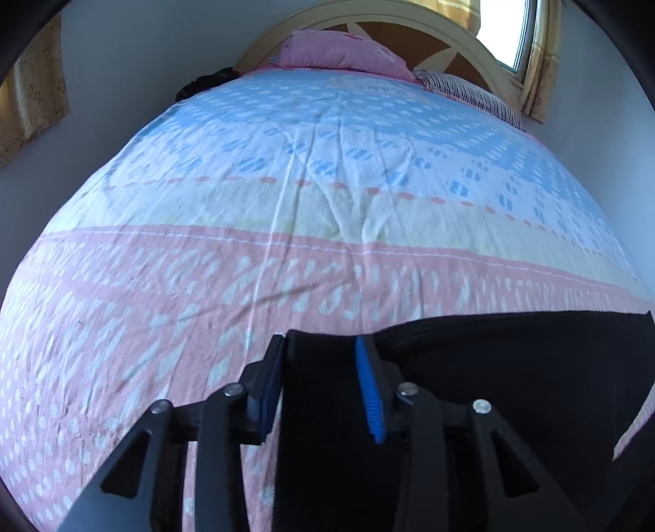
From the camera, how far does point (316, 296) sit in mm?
139

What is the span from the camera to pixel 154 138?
27.6 cm

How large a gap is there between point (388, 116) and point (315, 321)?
16.57 inches

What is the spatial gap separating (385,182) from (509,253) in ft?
0.44

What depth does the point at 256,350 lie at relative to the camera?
11.7 centimetres

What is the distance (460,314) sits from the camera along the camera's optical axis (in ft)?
0.43

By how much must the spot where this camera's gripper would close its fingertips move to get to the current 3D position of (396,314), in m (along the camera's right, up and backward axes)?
(0.044, 0.016, -0.005)

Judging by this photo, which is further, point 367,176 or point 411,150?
point 411,150

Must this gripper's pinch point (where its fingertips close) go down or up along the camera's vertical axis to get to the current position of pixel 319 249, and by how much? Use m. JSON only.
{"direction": "up", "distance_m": 0.054}

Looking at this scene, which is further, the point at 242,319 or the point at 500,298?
the point at 500,298

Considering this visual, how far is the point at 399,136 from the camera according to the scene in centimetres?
30.4

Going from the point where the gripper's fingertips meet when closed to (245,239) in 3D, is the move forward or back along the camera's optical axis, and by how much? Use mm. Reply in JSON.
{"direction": "forward", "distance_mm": 29}

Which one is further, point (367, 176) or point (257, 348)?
point (367, 176)

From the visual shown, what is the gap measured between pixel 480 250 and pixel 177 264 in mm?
225

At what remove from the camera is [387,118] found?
0.36m

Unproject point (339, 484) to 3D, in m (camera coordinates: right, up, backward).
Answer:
(0.008, -0.082, -0.076)

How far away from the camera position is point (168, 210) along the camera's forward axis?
172 mm

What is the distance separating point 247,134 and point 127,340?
26.8 centimetres

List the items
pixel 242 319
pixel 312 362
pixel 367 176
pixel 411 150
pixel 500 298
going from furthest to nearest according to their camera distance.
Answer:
pixel 411 150 → pixel 367 176 → pixel 500 298 → pixel 242 319 → pixel 312 362

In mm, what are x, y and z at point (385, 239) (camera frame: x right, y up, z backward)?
(46, 29, -171)

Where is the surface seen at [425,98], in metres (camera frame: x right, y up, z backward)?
(0.338, 0.579, -0.595)

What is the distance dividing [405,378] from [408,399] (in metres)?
0.04

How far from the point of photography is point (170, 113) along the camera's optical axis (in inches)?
14.78

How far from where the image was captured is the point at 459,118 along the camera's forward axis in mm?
506

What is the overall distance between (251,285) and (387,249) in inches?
3.61

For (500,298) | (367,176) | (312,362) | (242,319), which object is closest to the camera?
(312,362)

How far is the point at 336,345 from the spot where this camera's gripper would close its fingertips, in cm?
2.2
